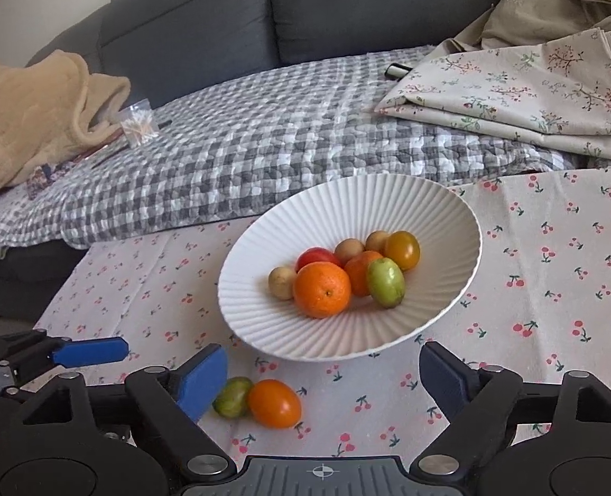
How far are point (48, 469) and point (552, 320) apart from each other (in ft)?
0.945

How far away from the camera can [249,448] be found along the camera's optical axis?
24.3 centimetres

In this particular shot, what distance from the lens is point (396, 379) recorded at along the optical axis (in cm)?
25.1

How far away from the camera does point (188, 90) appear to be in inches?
37.52

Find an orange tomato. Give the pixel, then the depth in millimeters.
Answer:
[274, 403], 241 millimeters

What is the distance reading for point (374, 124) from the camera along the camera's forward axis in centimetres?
44.5

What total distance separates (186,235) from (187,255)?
0.136 ft

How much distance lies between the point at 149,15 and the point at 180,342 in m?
1.021

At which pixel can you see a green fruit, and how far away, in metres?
(385, 283), 0.268 metres

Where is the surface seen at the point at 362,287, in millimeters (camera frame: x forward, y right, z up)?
(294, 43, -29)

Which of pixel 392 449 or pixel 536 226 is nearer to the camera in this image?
pixel 392 449

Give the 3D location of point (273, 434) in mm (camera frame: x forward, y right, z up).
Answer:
(247, -23, -127)

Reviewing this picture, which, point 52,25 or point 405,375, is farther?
point 52,25

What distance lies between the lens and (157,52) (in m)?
0.944

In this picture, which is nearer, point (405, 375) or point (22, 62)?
point (405, 375)

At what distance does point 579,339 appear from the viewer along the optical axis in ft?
0.711

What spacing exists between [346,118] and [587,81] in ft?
1.036

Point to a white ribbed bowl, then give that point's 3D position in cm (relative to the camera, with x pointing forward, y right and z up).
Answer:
(445, 217), at (31.2, 11.5, 2.5)

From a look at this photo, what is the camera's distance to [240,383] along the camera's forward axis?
0.265 m

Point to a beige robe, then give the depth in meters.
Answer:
(12, 122), 0.925 meters

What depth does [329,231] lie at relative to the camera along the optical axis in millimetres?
373
